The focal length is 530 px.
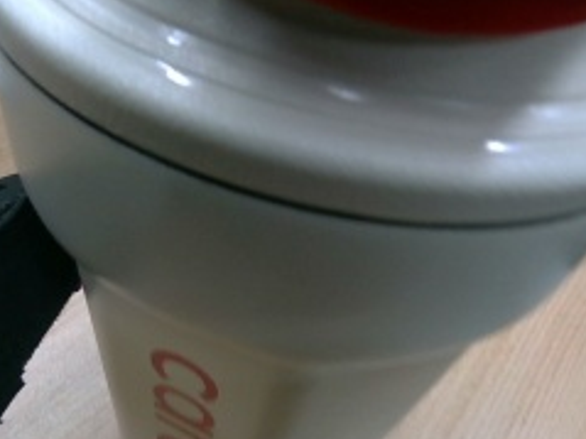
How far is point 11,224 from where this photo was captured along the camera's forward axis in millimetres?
68

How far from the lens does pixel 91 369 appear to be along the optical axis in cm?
17.1

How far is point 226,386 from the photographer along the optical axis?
74 millimetres

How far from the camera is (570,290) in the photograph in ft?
0.780

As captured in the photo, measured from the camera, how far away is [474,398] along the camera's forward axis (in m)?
0.191

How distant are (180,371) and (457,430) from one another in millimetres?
137

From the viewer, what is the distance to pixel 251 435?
0.086m

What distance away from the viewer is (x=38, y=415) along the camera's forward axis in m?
0.158

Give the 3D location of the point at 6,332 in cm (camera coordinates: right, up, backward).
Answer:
(-3.6, -1.4, -6.8)

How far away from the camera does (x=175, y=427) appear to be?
0.092m

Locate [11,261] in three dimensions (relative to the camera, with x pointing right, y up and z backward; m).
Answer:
(-0.036, -0.005, -0.068)

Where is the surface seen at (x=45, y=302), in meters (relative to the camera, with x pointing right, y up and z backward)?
(-0.034, -0.012, -0.075)

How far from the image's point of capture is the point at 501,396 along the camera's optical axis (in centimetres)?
19.3
